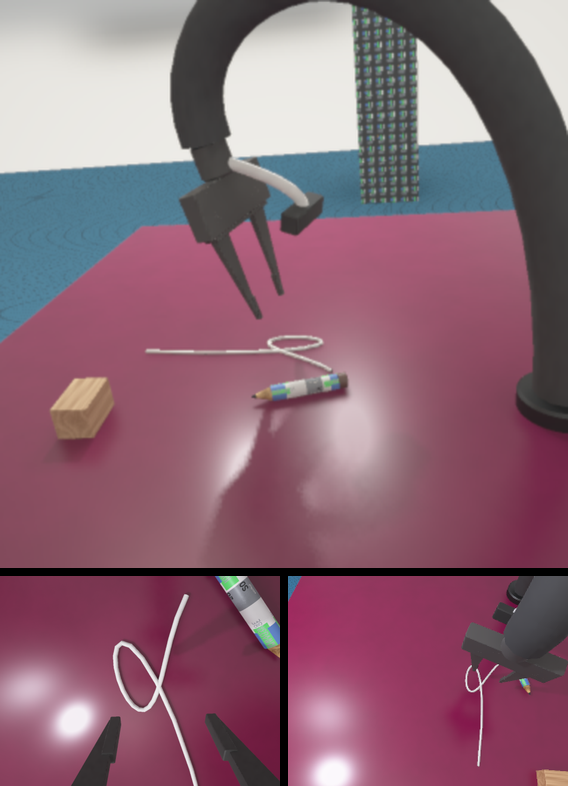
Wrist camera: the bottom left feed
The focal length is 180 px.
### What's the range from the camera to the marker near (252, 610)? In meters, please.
0.143 m.

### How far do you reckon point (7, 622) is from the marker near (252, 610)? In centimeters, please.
22.6 cm.

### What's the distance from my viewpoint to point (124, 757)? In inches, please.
8.0 in.

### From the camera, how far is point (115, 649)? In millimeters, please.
172 mm.

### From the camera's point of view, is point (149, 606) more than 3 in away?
Yes.

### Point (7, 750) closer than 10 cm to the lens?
No.

